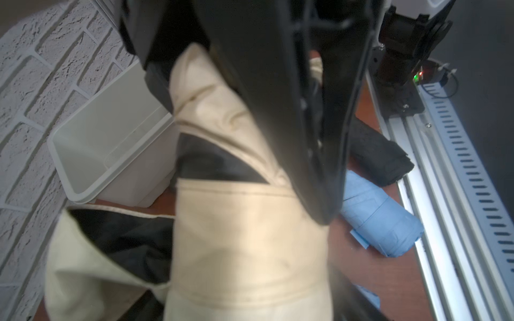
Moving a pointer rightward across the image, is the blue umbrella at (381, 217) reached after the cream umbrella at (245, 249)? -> yes
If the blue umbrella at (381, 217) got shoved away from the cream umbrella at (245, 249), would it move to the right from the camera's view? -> yes
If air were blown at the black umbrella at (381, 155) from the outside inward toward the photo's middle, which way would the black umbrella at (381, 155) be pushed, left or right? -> left
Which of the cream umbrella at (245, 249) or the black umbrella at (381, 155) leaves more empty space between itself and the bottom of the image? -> the black umbrella
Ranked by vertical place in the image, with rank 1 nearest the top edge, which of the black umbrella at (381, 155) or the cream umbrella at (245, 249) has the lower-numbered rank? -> the black umbrella
